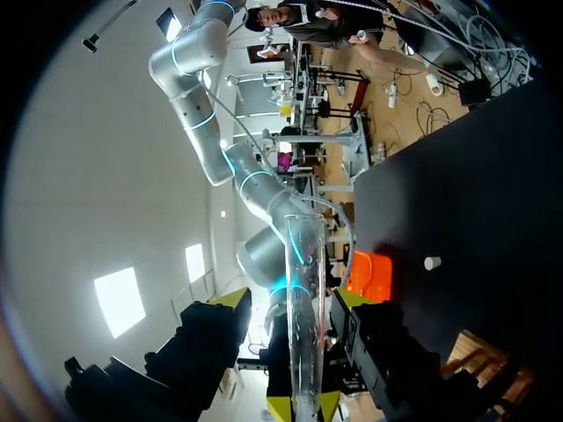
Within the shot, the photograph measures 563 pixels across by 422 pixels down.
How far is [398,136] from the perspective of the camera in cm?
131.6

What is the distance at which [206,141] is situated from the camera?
1.544 feet

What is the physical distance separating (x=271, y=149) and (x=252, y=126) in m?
3.80

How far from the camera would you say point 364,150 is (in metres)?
1.86

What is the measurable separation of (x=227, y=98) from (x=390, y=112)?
4.71 metres

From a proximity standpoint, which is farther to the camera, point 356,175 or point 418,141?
point 356,175

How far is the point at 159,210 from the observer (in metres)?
2.03

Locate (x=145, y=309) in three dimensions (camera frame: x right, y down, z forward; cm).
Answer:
(-165.2, 101.9, 145.6)

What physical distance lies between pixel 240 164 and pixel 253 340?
607.1 centimetres

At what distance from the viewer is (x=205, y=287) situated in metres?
3.17

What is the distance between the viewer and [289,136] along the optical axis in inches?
84.41

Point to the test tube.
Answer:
(300, 309)

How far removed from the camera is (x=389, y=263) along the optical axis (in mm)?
392

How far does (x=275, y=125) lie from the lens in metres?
5.29

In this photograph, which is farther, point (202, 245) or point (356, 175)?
point (202, 245)

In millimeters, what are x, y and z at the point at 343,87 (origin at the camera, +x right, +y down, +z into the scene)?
(855, -2167, 2392)

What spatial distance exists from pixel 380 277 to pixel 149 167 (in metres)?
2.54

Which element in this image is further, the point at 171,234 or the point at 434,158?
the point at 171,234
